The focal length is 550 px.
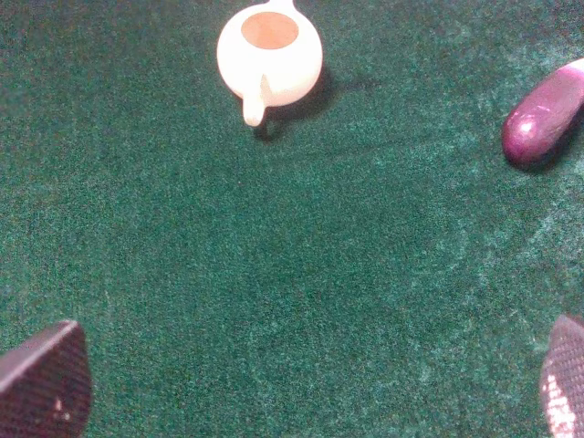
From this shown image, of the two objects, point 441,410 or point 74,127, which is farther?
point 74,127

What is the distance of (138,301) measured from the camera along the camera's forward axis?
15.20 inches

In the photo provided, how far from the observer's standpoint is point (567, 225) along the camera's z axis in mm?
441

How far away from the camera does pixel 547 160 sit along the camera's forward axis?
0.475 meters

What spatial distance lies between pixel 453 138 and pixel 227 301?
0.791 ft

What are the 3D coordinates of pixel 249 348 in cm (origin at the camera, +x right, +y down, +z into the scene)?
(-3.3, 8.3, 37.4)

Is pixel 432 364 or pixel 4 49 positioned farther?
pixel 4 49

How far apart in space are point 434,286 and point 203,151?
21.2cm

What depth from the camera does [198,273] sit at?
15.73 inches

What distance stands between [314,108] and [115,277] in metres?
0.221

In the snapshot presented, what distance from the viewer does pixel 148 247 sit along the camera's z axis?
1.340 feet

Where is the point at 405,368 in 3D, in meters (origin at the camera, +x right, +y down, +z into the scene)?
(0.071, 0.096, 0.373)

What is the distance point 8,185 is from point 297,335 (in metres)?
0.250

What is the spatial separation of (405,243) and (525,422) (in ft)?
0.470

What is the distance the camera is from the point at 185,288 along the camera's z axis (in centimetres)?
39.3

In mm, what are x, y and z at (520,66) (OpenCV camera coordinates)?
(210, -150, 535)

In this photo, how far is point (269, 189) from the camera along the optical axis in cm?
44.1

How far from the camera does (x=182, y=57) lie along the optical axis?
0.512 metres

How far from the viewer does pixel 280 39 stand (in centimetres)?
46.1

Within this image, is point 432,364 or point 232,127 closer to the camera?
point 432,364

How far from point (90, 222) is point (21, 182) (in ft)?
0.221
